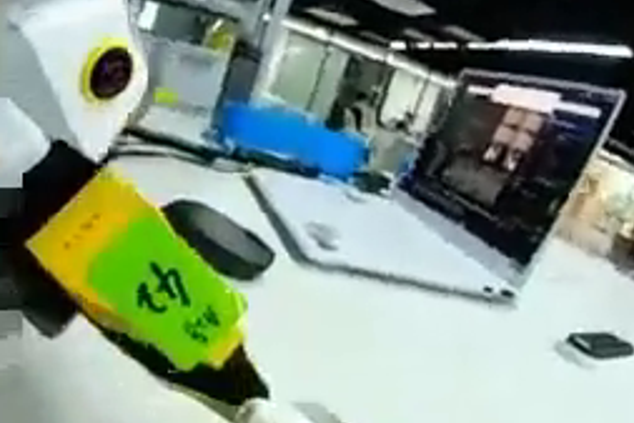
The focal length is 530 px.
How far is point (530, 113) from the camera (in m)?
0.60
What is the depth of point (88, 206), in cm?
10.9
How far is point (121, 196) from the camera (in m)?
0.11
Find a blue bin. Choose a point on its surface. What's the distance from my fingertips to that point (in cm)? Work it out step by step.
Where the fingertips would meet: at (312, 420), depth ≈ 12.8 cm
Blue bin: at (256, 128), depth ≈ 100.6 cm
Ahead = object depth - fingertip depth = 100.6 - 12.8 = 87.8 cm
Right of the fingertips ≈ -3.4 cm
Down from the fingertips ≈ -20.2 cm
Straight-line distance = √(ahead² + right² + down²) = √(87.8² + (-3.4)² + (-20.2)²) = 90.2 cm
